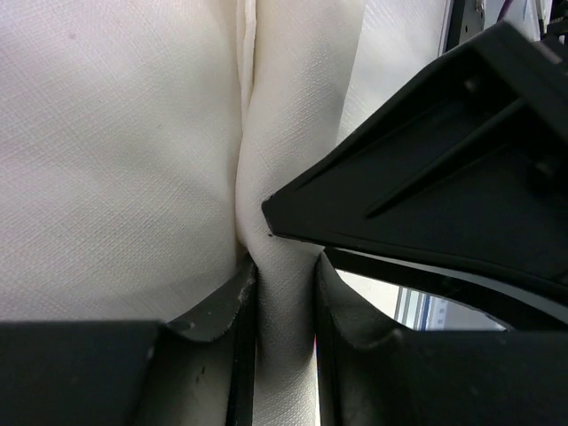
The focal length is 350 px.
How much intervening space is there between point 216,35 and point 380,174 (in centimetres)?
7.9

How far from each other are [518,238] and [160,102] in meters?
0.111

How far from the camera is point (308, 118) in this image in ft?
0.435

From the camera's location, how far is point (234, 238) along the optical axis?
14.3cm

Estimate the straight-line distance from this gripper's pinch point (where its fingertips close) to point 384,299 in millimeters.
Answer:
145

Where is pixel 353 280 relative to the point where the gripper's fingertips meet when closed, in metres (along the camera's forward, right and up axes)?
(0.075, 0.043, -0.024)

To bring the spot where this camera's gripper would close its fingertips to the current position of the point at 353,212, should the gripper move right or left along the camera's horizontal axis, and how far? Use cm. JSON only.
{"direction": "right", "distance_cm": 2.1}

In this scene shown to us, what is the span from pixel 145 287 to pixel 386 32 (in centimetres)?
21.1

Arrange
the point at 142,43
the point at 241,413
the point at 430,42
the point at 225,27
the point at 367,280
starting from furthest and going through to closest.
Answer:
the point at 430,42, the point at 367,280, the point at 225,27, the point at 142,43, the point at 241,413

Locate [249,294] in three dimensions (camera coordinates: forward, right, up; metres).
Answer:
(0.103, -0.012, -0.023)

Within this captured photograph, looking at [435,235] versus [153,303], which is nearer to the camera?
[435,235]

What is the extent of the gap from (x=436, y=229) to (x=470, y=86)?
0.136 feet

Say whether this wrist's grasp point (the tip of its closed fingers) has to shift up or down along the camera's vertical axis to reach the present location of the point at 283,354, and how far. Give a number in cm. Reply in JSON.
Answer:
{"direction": "down", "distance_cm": 3.5}

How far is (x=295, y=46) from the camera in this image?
13.2 centimetres

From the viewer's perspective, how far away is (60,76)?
0.091 metres

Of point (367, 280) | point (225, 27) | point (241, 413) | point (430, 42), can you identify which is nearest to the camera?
point (241, 413)

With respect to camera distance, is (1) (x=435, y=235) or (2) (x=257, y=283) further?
(2) (x=257, y=283)

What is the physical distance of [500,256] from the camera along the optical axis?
3.33 inches

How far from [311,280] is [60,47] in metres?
0.106

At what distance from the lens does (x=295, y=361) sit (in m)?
0.134

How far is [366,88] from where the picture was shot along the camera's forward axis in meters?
0.213

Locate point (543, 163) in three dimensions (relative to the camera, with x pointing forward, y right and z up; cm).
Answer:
(8.5, 6.3, 1.3)

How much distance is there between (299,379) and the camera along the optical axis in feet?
0.463

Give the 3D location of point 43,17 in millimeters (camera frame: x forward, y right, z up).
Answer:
(87, -62, 50)

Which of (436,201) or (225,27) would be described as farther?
(225,27)

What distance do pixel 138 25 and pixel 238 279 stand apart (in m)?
0.084

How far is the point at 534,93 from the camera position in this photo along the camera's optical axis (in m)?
0.079
